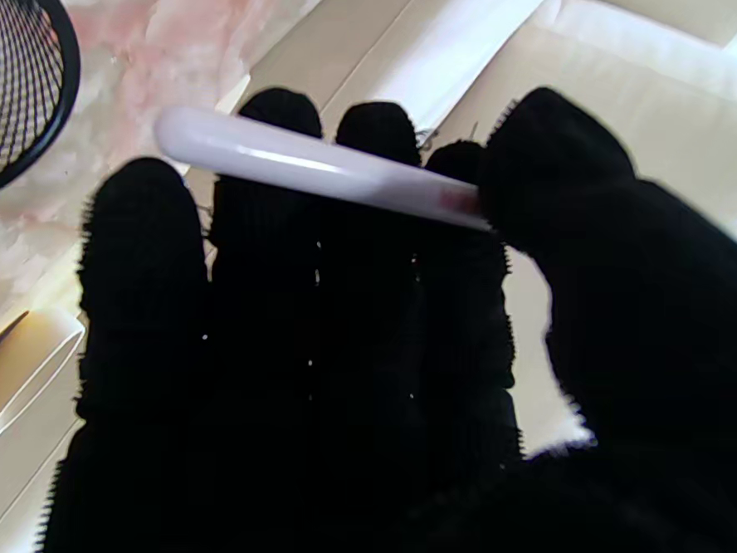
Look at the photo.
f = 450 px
Which one is more in the foreground, point x=560, y=51 or the held brush near x=307, y=168? -> The held brush near x=307, y=168
Which one is more in the foreground, point x=285, y=214 or point x=212, y=70? -> Point x=285, y=214
Which one is more in the foreground, point x=671, y=140 or point x=114, y=9? -> Point x=114, y=9
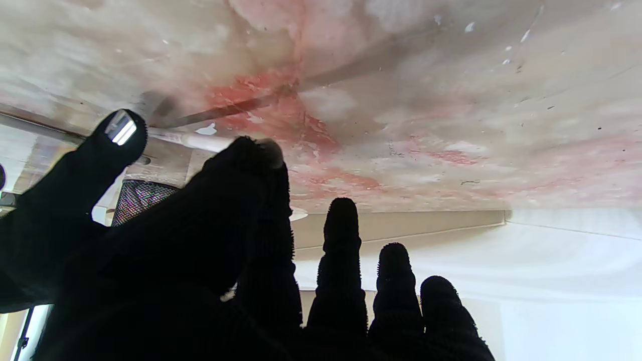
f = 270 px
Which one is more in the foreground, point x=431, y=110 or the white handle near x=190, y=140? -> Point x=431, y=110
Which one is more in the foreground, point x=437, y=32 or point x=422, y=111? -> Point x=437, y=32
Which one is more in the foreground, point x=338, y=172 or point x=21, y=256? -> Point x=21, y=256
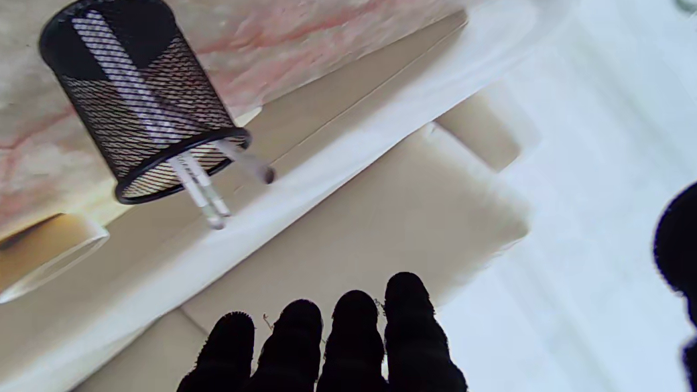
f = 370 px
Which one is more in the foreground, the holder near x=137, y=98 or point x=453, y=221? -> The holder near x=137, y=98
Which one is more in the foreground, point x=74, y=262 or point x=390, y=120? -> Point x=74, y=262
